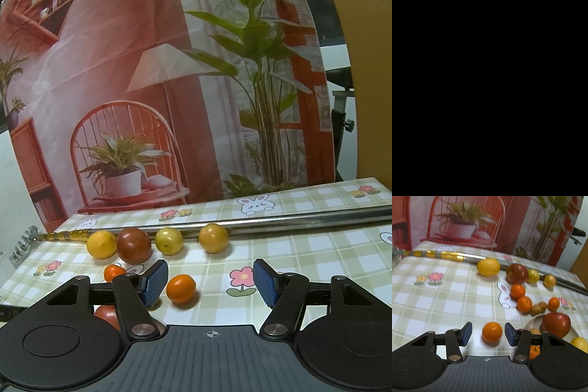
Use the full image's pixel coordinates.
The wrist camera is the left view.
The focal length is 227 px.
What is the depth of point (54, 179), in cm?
74.5
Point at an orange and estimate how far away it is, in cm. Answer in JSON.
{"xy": [180, 288], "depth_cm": 26.8}
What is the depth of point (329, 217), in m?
0.333
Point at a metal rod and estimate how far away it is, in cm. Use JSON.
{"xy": [311, 222], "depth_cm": 34.2}
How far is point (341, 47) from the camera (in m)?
0.789
